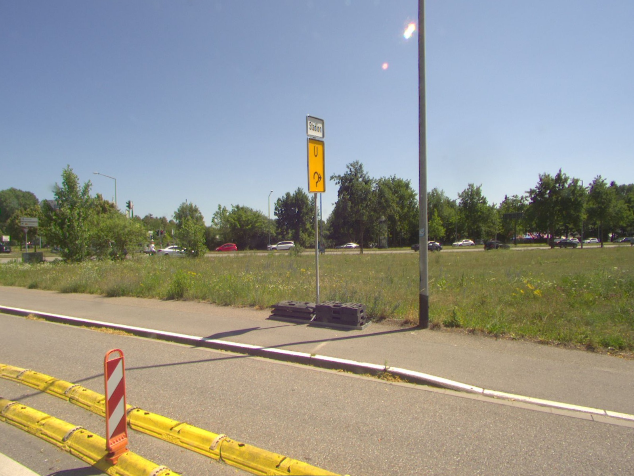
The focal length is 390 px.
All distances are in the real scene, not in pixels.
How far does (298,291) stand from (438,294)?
3.46 metres

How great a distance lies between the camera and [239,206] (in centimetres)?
6668

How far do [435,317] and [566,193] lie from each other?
5668 centimetres

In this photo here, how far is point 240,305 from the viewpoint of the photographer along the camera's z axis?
855 centimetres

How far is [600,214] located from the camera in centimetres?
5893

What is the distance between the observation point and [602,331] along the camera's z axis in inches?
235

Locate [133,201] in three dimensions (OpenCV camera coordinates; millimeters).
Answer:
(-20717, -3914, 42702)

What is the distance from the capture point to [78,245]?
23241 millimetres

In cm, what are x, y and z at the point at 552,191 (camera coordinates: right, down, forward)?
(3189, -603, 5515)

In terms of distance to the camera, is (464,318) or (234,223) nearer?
(464,318)

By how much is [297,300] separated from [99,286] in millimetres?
6751

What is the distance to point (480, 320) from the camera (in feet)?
20.9

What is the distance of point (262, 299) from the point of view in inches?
340

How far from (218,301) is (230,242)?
64.5m

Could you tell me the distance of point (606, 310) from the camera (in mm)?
7156

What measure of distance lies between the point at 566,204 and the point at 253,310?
58.0m

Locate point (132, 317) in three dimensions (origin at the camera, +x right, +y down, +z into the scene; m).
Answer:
(-3.69, 1.54, 7.55)

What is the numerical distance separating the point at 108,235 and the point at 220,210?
4587 cm

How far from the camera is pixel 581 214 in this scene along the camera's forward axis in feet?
184

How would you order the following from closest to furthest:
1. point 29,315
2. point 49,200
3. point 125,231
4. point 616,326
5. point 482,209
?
point 616,326
point 29,315
point 49,200
point 125,231
point 482,209

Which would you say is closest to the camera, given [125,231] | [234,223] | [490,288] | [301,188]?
[490,288]

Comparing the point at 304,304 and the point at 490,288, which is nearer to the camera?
the point at 304,304

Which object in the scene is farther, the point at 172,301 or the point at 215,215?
the point at 215,215
